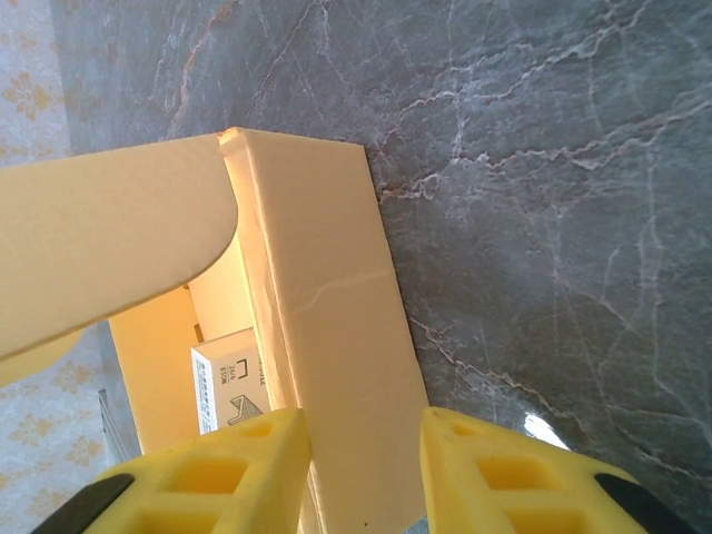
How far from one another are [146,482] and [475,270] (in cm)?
7.6

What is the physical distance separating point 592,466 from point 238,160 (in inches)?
3.52

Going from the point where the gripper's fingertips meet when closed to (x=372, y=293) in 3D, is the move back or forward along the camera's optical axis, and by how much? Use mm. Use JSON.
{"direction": "forward", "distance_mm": 20}

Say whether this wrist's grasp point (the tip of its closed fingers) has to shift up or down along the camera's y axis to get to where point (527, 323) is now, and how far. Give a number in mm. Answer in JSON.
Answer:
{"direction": "up", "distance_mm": 22}

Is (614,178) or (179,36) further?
(179,36)

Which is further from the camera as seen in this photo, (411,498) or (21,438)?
(21,438)

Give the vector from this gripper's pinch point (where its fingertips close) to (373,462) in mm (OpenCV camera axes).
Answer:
(3, 13, 11)

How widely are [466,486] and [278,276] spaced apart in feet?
0.187

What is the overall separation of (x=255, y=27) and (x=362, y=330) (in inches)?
4.87

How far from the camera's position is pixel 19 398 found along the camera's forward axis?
65.8 centimetres

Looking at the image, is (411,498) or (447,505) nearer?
(447,505)

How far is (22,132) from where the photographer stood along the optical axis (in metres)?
0.589

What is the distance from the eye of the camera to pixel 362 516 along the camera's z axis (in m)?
0.101

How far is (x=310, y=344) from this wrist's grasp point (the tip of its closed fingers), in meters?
0.021

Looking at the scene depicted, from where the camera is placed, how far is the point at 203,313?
0.223m

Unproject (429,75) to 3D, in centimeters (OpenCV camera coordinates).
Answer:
(1.6, -4.5, 10.3)

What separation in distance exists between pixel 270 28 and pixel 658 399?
0.514 ft

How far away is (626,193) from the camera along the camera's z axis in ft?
0.243

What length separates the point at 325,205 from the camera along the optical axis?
10.9 centimetres

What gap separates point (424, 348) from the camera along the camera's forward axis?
4.62 inches

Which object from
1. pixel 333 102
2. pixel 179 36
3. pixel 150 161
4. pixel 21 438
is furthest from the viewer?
pixel 21 438

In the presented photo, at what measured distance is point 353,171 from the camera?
0.118 meters

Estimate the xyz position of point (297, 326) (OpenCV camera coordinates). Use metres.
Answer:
(-0.014, 0.014, 0.098)

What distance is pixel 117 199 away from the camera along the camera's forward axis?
8.2 cm

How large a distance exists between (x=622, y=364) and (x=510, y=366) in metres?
0.024

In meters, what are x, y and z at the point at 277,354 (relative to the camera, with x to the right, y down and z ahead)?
(-0.019, 0.020, 0.098)

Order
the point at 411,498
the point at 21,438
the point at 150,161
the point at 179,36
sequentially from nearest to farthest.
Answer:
1. the point at 150,161
2. the point at 411,498
3. the point at 179,36
4. the point at 21,438
